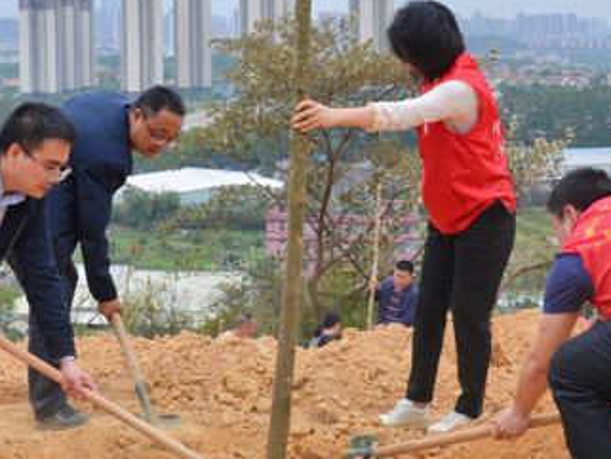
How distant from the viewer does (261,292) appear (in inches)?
723

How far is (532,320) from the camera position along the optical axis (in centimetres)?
762

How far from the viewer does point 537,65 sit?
52908 millimetres

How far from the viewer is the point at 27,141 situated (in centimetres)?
409

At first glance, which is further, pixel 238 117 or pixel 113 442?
pixel 238 117

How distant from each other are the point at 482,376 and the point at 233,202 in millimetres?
12374

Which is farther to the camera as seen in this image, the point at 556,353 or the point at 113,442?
the point at 113,442

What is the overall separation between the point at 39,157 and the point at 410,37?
150 centimetres

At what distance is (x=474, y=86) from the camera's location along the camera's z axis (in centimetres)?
466

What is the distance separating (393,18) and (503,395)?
207cm

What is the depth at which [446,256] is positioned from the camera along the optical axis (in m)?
5.03

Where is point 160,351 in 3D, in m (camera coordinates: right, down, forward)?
(-0.78, 0.66, 6.67)

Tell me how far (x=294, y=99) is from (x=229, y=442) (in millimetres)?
1781

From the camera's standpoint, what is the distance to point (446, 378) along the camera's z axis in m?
6.15

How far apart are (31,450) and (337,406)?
145 cm

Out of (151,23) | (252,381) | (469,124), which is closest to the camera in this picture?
(469,124)

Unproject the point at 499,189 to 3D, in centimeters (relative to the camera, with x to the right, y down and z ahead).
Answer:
(75, -16, 484)

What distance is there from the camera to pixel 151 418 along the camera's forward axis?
218 inches

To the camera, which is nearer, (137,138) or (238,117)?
(137,138)

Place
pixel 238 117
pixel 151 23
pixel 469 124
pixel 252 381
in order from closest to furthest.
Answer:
pixel 469 124, pixel 252 381, pixel 238 117, pixel 151 23

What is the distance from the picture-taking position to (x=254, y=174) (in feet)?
59.3

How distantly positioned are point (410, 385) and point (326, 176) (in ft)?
38.6

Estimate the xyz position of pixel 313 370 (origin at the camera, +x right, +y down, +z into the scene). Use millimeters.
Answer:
(37, 700, 6200)
